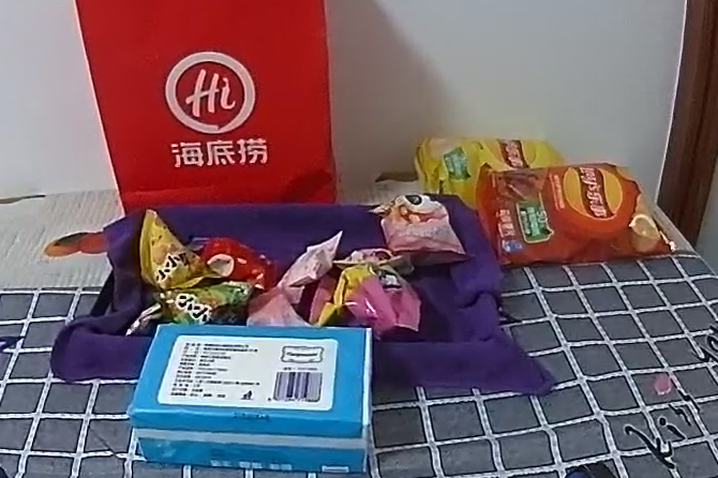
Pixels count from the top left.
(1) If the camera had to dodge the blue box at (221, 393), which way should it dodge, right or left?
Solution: Right
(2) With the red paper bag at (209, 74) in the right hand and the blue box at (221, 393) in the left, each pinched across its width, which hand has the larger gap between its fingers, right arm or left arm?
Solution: Right arm
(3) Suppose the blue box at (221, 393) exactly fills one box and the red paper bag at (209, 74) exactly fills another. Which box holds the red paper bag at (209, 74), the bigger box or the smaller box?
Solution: The bigger box
